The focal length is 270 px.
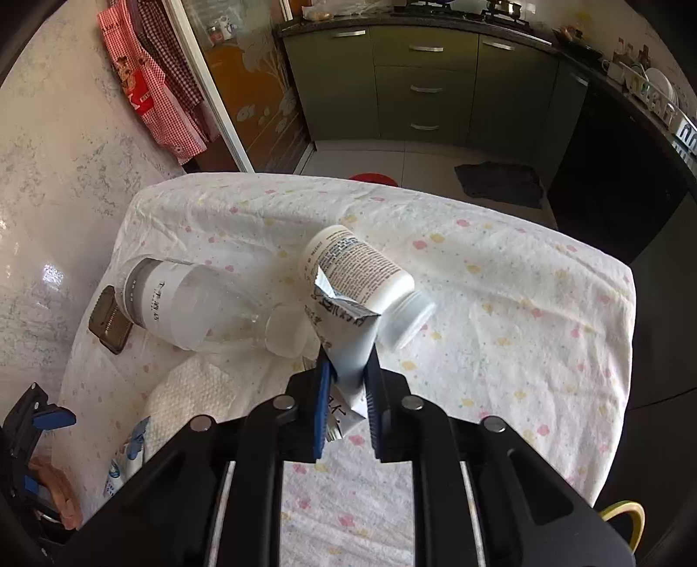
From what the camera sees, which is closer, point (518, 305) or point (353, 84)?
point (518, 305)

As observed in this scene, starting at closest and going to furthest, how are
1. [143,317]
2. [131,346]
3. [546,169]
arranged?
[143,317]
[131,346]
[546,169]

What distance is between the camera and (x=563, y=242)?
6.31 inches

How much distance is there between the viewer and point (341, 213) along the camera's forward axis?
0.653 ft

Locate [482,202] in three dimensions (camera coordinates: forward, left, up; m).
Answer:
(1.080, -0.632, 0.386)

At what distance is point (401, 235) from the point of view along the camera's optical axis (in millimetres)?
187

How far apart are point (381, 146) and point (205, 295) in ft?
4.659

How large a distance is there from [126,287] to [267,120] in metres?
1.079

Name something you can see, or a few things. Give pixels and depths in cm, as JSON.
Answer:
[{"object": "crumpled wrapper", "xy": [344, 331], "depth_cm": 10.1}]

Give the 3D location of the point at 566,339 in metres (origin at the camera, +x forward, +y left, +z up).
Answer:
(0.145, -0.163, -0.040)

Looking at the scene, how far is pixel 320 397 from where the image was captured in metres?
0.084

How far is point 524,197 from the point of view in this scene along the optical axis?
1.063 metres

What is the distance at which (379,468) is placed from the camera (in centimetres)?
13.6

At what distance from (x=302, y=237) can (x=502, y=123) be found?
1.322 meters

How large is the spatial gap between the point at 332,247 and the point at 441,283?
83mm

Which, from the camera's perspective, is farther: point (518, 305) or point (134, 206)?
point (134, 206)

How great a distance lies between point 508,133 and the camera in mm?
996

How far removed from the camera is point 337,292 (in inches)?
5.91
